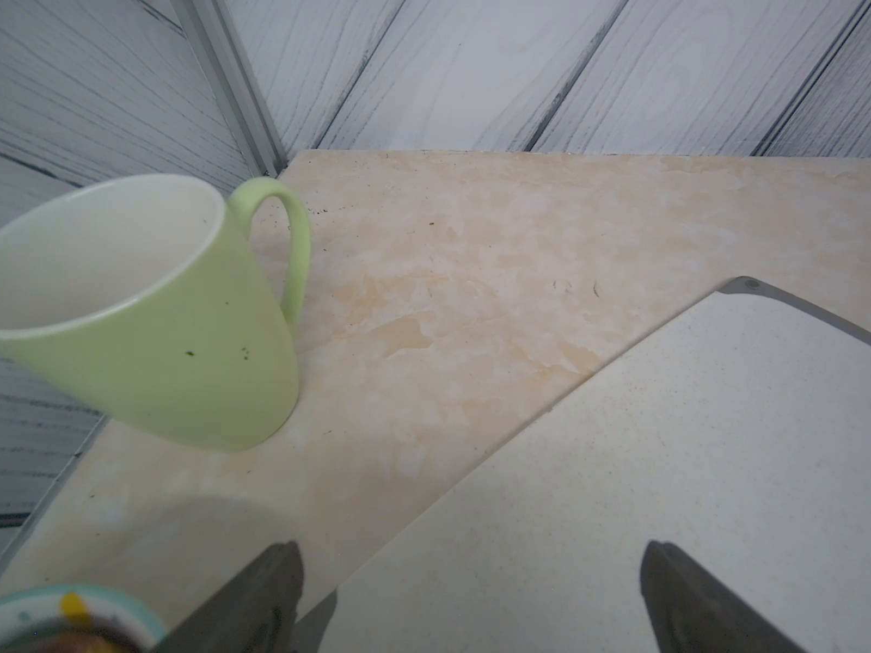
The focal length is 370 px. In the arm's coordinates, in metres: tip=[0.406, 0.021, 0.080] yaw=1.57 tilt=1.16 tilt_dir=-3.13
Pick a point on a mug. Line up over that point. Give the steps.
Mug: at (168, 368)
Where the gripper would land: (458, 582)
Gap right in the image: about -0.092 m
Gap up in the image: about 0.045 m
Image right, in the arm's axes = (cos(yaw), sin(yaw)) = (cos(1.57), sin(1.57)) = (0.001, 1.000)
Image up, in the arm's axes = (-sin(yaw), cos(yaw)) = (-1.000, 0.001)
Move = gap right * image right + gap up * image up = -0.092 * (0.001, 1.000) + 0.045 * (-1.000, 0.001) = (-0.045, -0.092) m
Goal = tip + move = (0.406, 0.021) + (-0.045, -0.092) = (0.361, -0.071) m
Length of the move = sqrt((-0.045)^2 + (-0.092)^2) = 0.102 m
Lined up to begin with (within 0.02 m)? 0.102 >= 0.02, so no
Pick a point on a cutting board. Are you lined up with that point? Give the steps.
Cutting board: at (718, 480)
Where the gripper would land: (458, 582)
Gap right in the image: about 0.117 m
Gap up in the image: about 0.036 m
Image right, in the arm's axes = (cos(yaw), sin(yaw)) = (cos(1.57), sin(1.57)) = (0.001, 1.000)
Image up, in the arm's axes = (-sin(yaw), cos(yaw)) = (-1.000, 0.001)
Move = gap right * image right + gap up * image up = 0.117 * (0.001, 1.000) + 0.036 * (-1.000, 0.001) = (-0.036, 0.117) m
Goal = tip + move = (0.406, 0.021) + (-0.036, 0.117) = (0.370, 0.138) m
Length of the move = sqrt((-0.036)^2 + 0.117^2) = 0.122 m
Lined up (within 0.02 m)? 0.122 >= 0.02, so no
